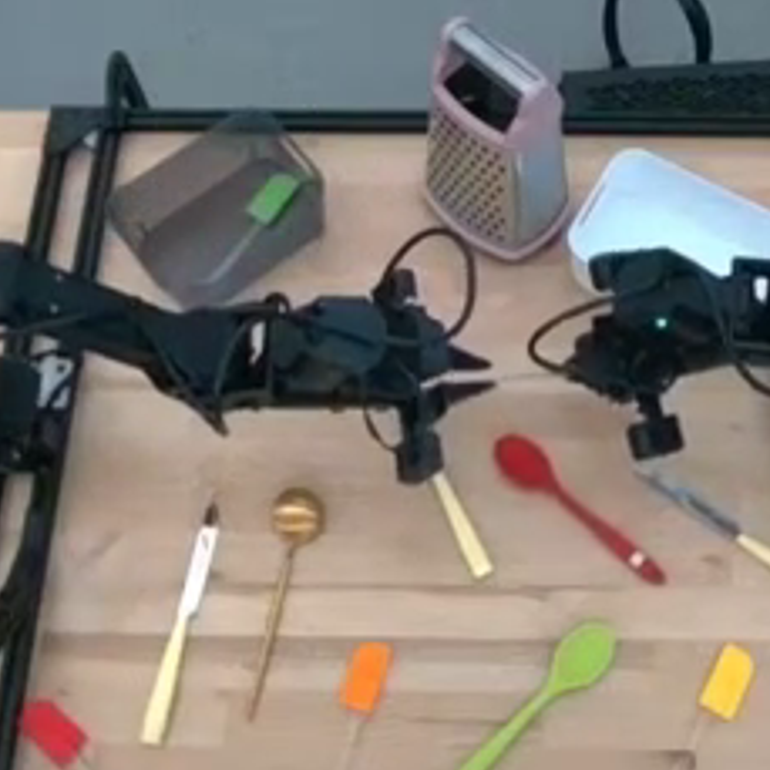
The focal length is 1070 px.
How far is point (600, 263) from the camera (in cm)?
92.4
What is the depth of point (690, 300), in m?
0.797
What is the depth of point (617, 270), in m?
0.923
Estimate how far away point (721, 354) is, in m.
0.854
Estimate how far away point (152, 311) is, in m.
0.788
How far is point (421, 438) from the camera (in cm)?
87.6
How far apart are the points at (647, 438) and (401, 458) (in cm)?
20.6
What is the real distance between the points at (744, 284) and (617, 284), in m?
0.129
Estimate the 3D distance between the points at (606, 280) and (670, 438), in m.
0.146
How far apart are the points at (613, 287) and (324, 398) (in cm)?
26.2
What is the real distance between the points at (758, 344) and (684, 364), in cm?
9.1
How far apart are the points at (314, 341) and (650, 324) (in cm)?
28.1
